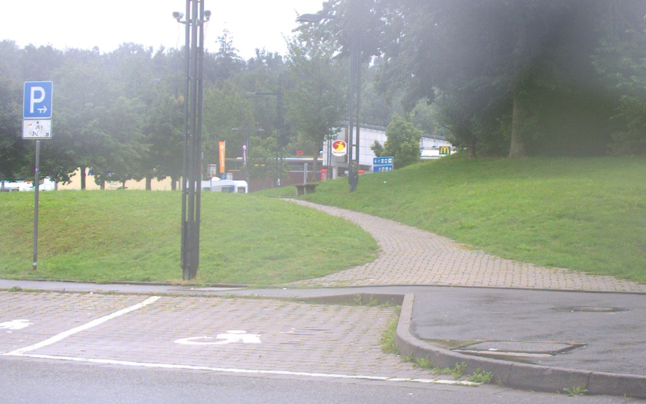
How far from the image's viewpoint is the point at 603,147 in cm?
4917

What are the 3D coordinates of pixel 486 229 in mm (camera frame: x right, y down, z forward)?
(3120, 512, 29538)

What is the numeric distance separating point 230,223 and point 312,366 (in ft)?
47.1

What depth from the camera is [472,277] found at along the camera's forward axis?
2192 centimetres

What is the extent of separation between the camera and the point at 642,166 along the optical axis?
130 feet

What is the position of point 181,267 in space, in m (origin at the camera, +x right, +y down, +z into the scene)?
(-2.27, 1.05, 25.00)

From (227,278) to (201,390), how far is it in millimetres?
11384

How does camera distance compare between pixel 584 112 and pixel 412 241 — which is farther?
pixel 584 112

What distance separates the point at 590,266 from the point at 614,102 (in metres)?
25.6

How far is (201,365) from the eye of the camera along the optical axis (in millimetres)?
13759

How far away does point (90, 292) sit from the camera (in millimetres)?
21638

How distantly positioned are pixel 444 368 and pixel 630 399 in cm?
208

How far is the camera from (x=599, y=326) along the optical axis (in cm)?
1518

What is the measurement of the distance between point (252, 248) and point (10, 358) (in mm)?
11187

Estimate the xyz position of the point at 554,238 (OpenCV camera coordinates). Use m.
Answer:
(4.04, 0.62, 27.11)

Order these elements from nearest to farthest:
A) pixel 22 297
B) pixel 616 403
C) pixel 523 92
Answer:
pixel 616 403
pixel 22 297
pixel 523 92

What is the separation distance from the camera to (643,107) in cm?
4695

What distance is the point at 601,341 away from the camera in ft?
44.9

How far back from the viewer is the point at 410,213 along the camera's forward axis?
36.5 m

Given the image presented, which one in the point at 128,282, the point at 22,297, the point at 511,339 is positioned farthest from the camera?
the point at 128,282

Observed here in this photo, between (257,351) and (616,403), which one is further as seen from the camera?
(257,351)

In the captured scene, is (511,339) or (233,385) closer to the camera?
(233,385)

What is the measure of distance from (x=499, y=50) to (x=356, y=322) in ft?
116
